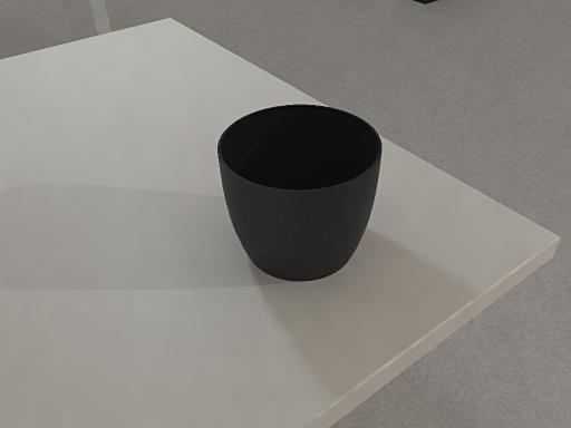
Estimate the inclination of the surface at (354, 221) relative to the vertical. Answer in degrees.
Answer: 5
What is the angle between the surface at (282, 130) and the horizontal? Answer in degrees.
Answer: 89
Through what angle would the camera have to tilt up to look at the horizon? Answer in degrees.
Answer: 39
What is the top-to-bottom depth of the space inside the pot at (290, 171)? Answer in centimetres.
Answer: 11
